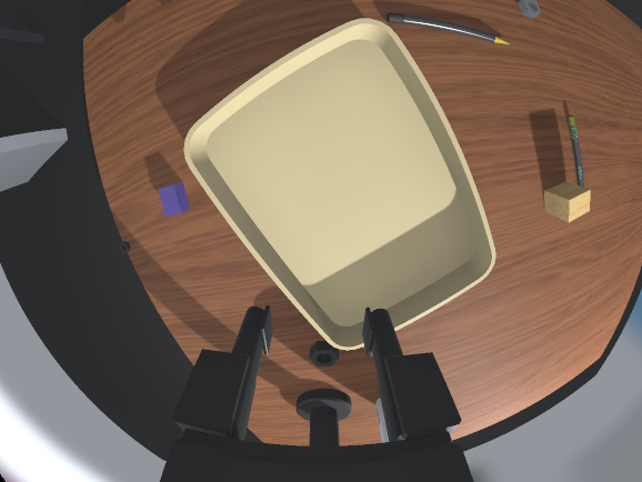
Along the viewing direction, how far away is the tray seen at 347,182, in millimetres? 223 millimetres
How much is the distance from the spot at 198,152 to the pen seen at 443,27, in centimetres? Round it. 26 centimetres
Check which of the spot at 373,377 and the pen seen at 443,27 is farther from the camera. the spot at 373,377
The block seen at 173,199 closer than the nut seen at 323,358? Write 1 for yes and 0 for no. 1
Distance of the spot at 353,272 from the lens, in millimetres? 259 millimetres
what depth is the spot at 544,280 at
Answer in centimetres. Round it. 27 centimetres
